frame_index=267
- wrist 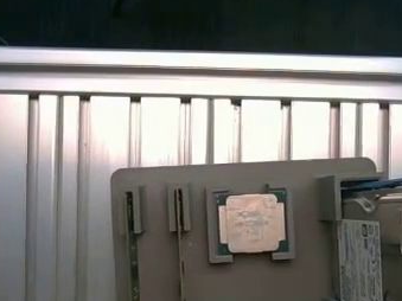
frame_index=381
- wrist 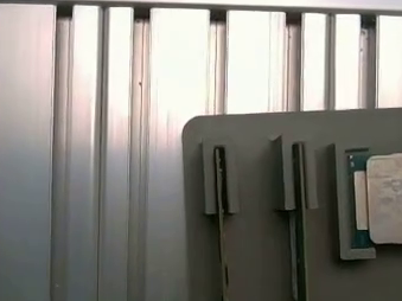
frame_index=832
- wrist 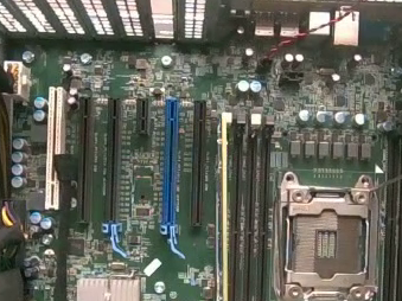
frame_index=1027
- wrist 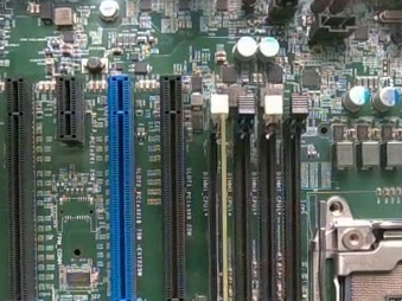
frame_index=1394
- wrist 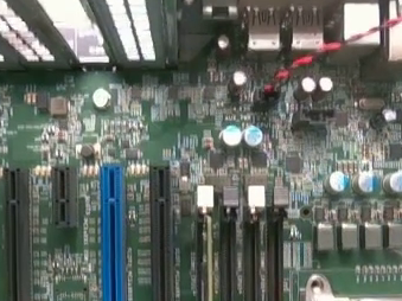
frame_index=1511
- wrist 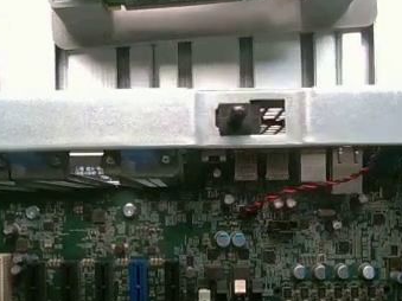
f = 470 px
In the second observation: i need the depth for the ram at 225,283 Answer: 22.3 cm.
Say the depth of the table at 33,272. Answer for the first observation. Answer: 35.5 cm.
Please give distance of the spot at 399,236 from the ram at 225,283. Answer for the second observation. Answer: 8.6 cm.
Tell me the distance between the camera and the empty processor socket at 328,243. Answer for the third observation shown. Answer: 33.8 cm.
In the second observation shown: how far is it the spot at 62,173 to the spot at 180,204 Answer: 6.4 cm.
